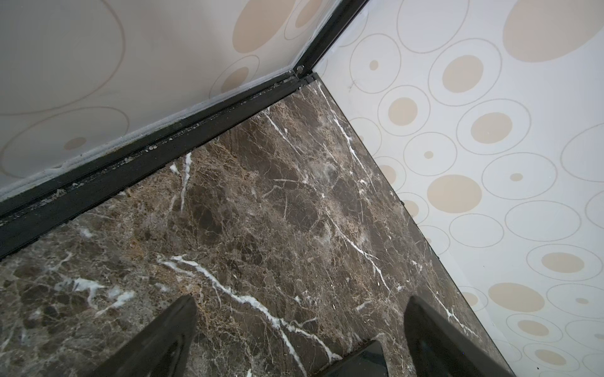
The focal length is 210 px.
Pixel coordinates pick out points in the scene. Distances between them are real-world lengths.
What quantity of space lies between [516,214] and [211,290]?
0.610 metres

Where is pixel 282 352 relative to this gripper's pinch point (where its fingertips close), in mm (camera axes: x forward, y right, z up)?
(162, -20, -136)

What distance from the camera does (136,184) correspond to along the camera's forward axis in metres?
0.219

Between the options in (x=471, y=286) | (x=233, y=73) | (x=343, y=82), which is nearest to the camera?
(x=233, y=73)

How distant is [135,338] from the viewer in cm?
7.0

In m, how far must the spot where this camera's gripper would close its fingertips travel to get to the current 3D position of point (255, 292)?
0.186

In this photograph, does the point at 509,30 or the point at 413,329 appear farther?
the point at 509,30

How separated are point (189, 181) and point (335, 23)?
15.36 inches

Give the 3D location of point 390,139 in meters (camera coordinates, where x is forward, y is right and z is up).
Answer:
(0.507, 0.218, 0.110)

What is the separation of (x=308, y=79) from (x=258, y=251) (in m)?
0.373

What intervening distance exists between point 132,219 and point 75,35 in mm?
143

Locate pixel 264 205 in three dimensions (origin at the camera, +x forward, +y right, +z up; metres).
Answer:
(0.301, -0.049, -0.023)

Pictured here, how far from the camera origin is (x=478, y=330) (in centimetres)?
58.3

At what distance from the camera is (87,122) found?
0.198 m

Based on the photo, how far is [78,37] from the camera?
0.449 ft

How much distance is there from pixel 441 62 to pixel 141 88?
46.9cm

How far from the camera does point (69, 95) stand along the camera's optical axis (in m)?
0.164

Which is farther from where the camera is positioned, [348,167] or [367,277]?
[348,167]

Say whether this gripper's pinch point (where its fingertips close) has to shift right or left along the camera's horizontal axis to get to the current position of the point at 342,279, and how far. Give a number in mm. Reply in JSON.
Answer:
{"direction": "right", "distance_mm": 71}

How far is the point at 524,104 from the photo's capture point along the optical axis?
35.9 cm

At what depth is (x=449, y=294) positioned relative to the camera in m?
0.546

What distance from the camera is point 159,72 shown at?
0.213m

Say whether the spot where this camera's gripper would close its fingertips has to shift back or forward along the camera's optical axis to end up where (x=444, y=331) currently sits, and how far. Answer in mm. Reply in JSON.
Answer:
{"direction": "back", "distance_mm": 23}

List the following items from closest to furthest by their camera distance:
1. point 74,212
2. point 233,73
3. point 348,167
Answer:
point 74,212, point 233,73, point 348,167

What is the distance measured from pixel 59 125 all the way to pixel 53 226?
8.0 centimetres

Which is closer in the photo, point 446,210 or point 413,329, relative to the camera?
point 413,329

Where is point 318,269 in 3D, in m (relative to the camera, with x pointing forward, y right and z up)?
(0.324, 0.029, -0.116)
